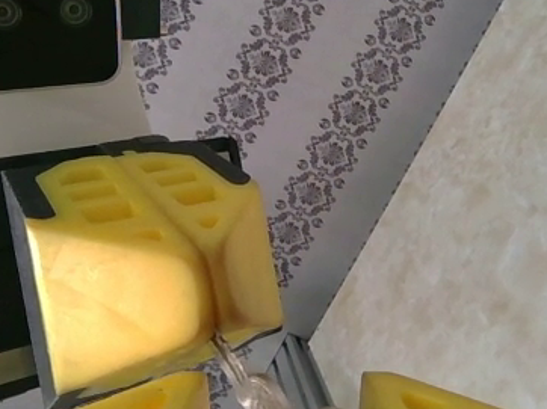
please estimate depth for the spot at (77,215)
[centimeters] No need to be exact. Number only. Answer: 12
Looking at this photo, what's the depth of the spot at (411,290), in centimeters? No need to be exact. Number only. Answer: 59
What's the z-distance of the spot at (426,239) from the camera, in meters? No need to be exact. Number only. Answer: 0.61
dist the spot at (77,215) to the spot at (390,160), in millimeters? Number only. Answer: 696
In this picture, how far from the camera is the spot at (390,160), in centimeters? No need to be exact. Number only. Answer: 78
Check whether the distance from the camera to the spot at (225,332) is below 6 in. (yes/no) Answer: Yes.
